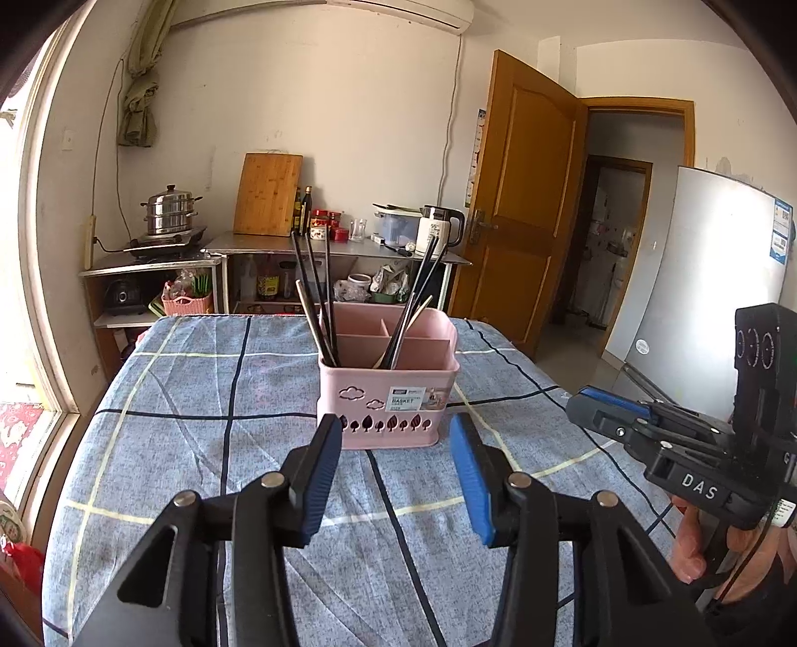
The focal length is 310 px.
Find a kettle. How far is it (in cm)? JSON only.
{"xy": [439, 227], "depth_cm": 127.7}
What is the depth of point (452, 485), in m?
0.30
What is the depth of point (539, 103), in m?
1.16
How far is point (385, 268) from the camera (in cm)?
151.2
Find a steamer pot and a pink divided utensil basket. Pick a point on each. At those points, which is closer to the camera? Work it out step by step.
Steamer pot: pixel (170, 209), depth ≈ 95.3 cm
Pink divided utensil basket: pixel (389, 398), depth ≈ 31.3 cm
Depths: 31.3 < 95.3
Answer: pink divided utensil basket
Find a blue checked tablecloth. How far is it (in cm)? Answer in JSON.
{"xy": [199, 398], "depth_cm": 34.3}
